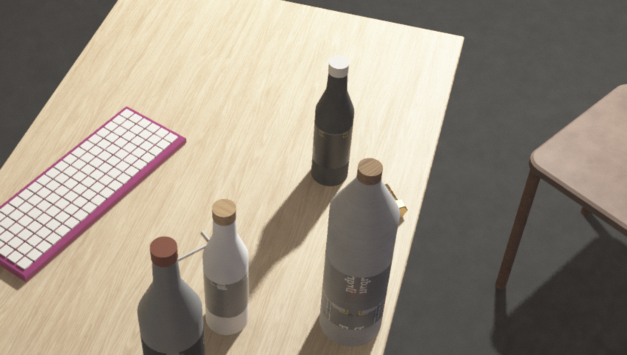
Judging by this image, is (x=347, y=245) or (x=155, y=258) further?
(x=347, y=245)

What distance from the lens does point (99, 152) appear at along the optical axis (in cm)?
153.8

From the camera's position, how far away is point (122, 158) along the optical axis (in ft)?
5.023

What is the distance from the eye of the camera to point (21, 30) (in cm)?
310.8

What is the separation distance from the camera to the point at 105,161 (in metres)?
1.528

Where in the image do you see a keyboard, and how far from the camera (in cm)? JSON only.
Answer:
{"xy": [80, 189], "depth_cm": 148.1}

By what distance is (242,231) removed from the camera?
1.462 m

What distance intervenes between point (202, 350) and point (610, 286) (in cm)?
160.5

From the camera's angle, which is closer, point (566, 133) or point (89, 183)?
point (89, 183)

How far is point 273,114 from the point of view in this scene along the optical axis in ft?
5.395

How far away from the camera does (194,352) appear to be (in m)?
1.154

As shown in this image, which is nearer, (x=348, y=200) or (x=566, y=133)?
(x=348, y=200)

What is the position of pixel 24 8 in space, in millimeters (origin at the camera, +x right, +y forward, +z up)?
(-958, 3189, 560)

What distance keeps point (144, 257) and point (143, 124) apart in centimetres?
26.7

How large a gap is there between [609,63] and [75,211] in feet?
7.170

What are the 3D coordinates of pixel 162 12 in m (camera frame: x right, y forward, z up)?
(-0.287, 1.825, 0.314)

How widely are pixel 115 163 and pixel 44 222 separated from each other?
15.4cm

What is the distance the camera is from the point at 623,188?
2.105 meters
